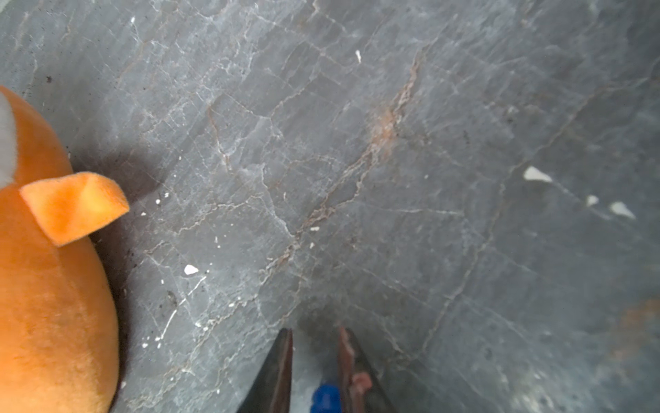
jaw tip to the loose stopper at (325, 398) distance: 2 cm
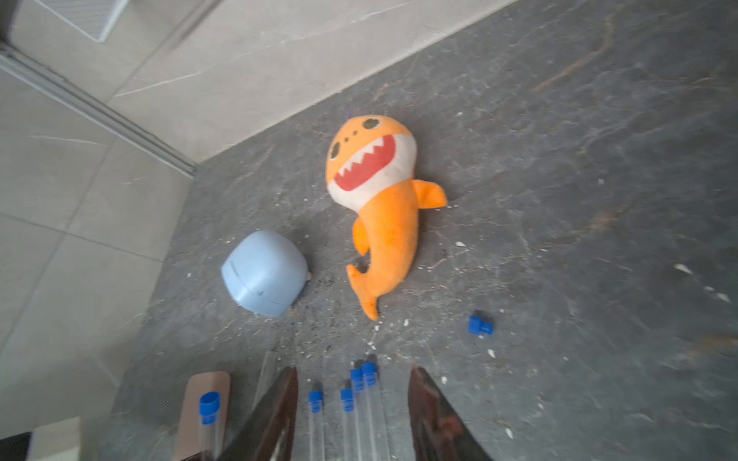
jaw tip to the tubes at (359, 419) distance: 23 cm
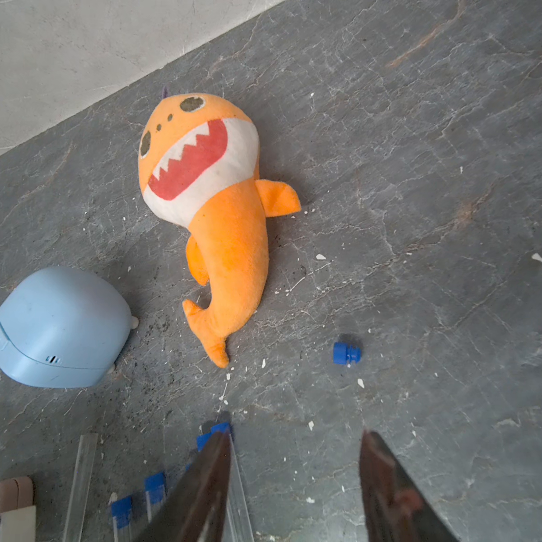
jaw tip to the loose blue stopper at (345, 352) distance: 14 cm
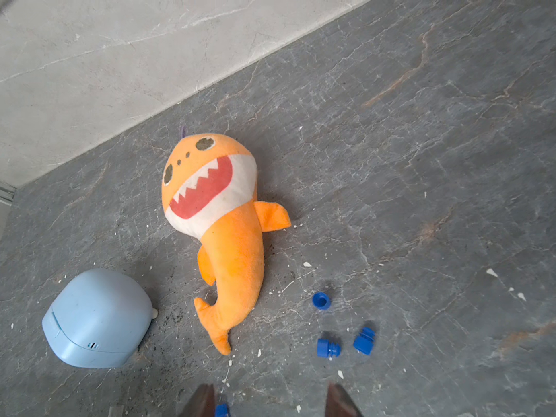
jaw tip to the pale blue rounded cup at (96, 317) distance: 27 cm
